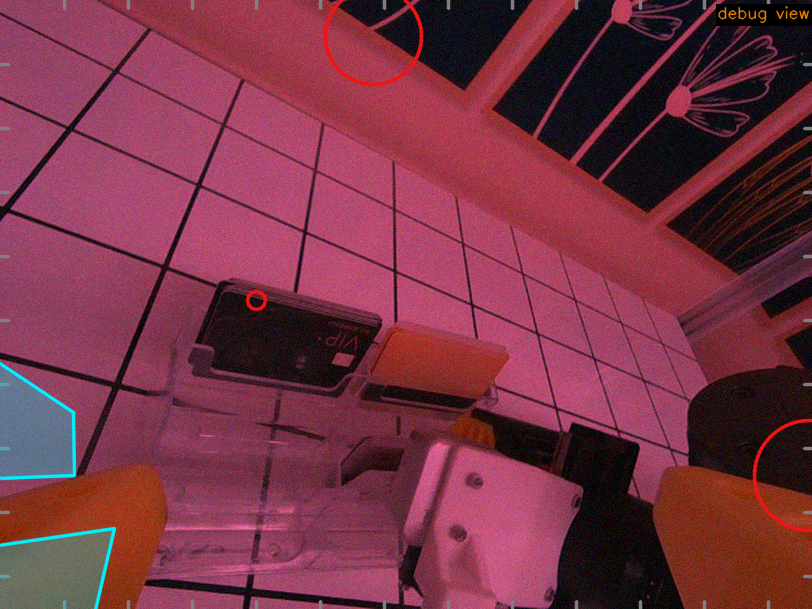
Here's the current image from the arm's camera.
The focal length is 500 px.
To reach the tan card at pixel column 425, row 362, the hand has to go right.
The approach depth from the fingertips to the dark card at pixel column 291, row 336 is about 15.3cm.
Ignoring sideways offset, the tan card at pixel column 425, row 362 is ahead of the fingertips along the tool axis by 18.5cm.
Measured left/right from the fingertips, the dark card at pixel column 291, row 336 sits 5.9cm left.
